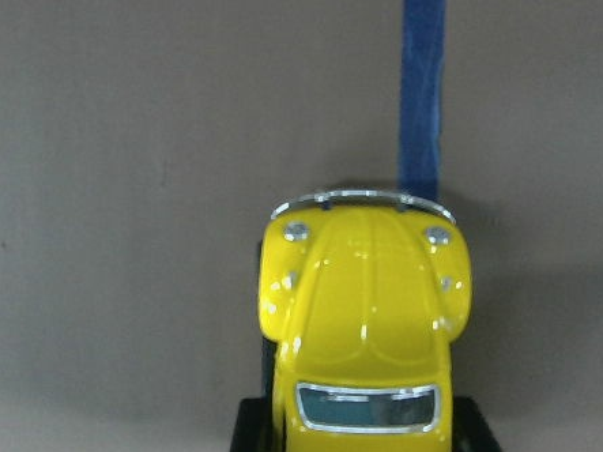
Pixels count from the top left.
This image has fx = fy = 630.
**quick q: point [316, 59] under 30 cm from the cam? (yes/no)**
yes

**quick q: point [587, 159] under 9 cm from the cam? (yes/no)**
no

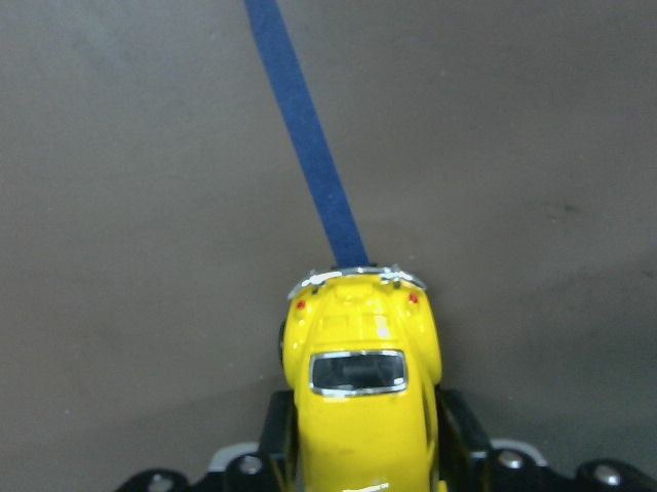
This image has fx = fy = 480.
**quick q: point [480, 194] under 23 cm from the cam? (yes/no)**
yes

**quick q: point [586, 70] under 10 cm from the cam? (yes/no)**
no

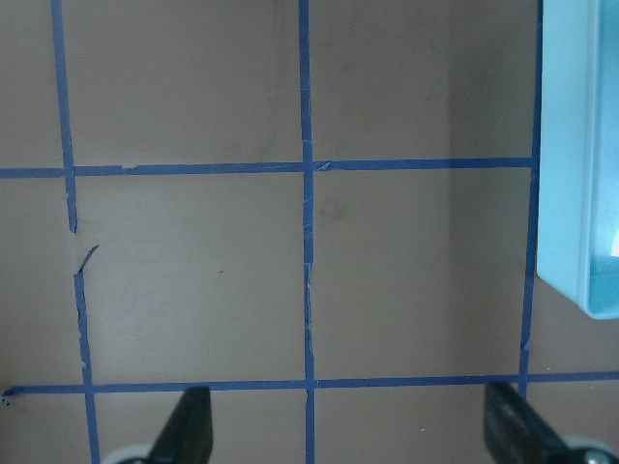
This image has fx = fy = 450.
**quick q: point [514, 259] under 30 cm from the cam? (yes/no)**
no

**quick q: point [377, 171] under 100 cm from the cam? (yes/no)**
yes

